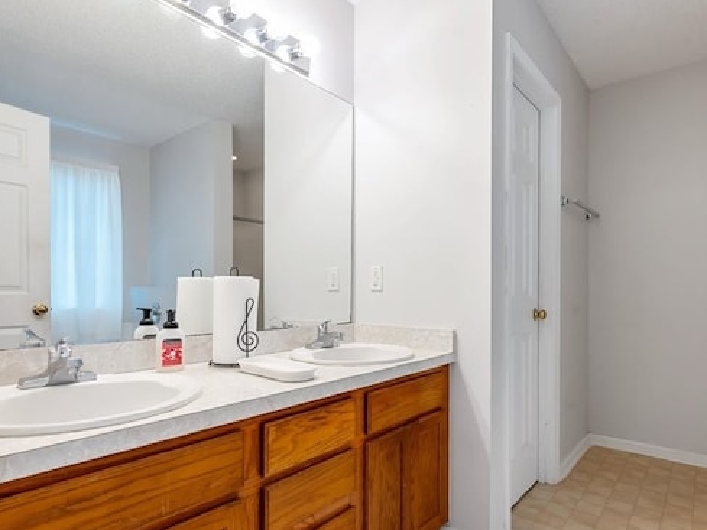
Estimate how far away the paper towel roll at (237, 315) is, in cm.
146.0
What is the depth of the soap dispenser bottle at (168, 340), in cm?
133.5
